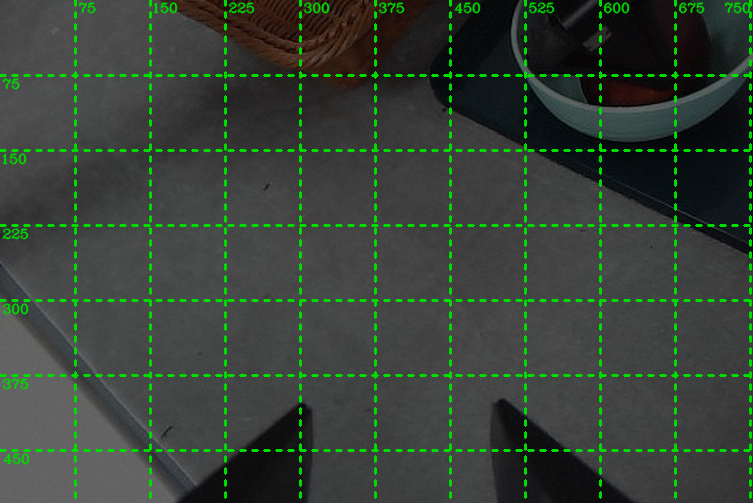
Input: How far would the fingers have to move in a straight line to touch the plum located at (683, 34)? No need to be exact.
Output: 10 inches
